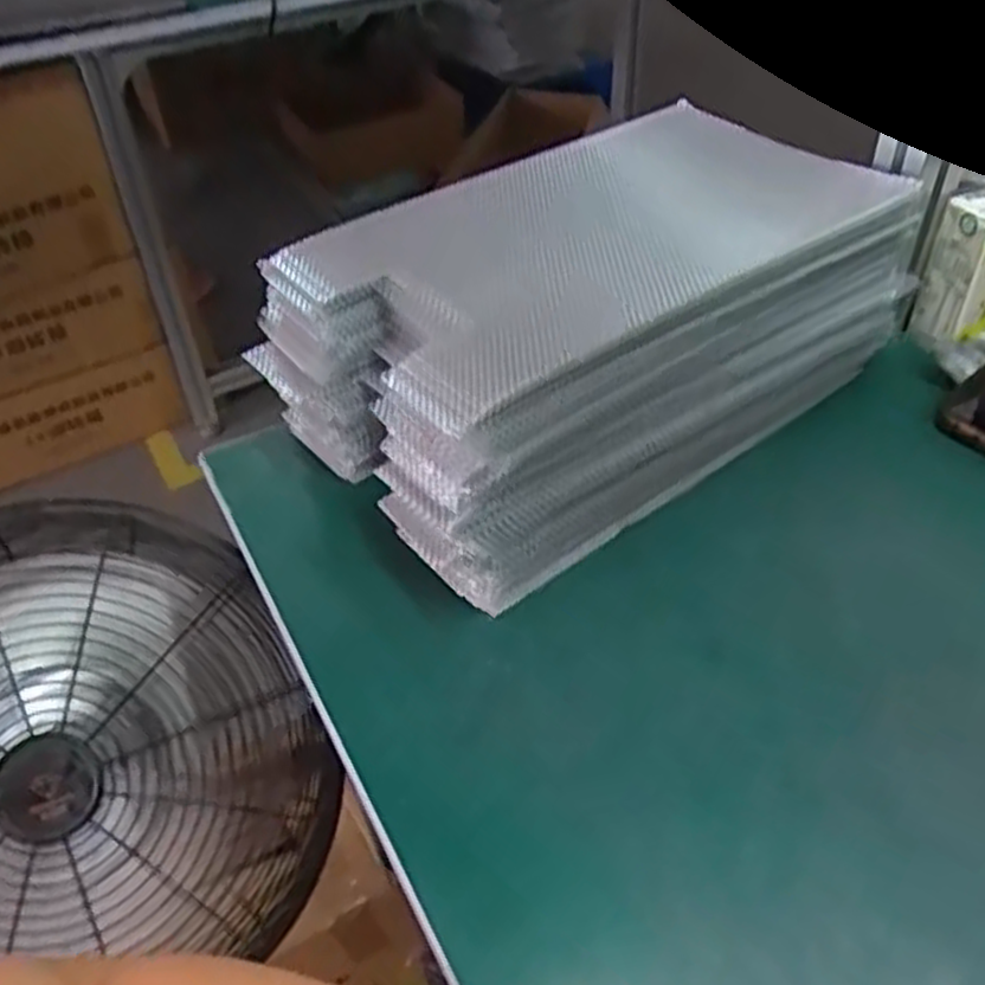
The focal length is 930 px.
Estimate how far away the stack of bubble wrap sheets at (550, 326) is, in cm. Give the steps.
Opposite edges: (392, 523), (916, 180)
True size ≈ 40.3 cm
Size in the image = sqrt((916 - 392)^2 + (523 - 180)^2) = 626 px
Distance = focal length * true size / size in the image = 930 * 40.3 / 626 = 59.9 cm
